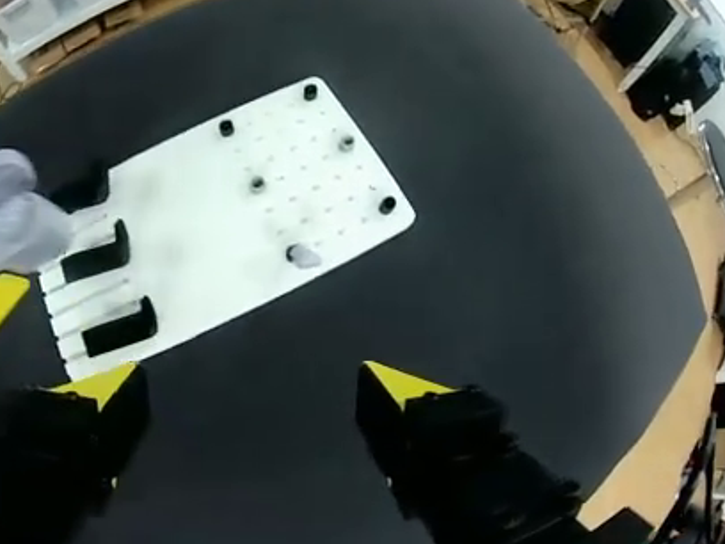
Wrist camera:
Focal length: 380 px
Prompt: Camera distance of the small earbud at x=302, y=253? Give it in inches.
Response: 9.4

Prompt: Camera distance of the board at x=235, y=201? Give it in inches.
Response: 10.5

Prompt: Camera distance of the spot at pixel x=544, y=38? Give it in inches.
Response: 15.7

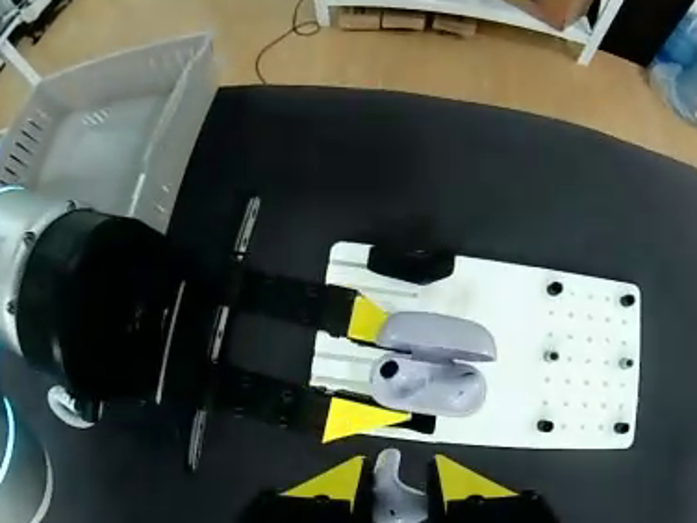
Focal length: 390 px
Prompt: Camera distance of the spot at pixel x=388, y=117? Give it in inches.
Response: 15.6

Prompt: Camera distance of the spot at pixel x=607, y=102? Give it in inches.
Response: 50.5

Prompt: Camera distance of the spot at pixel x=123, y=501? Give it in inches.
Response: 11.5

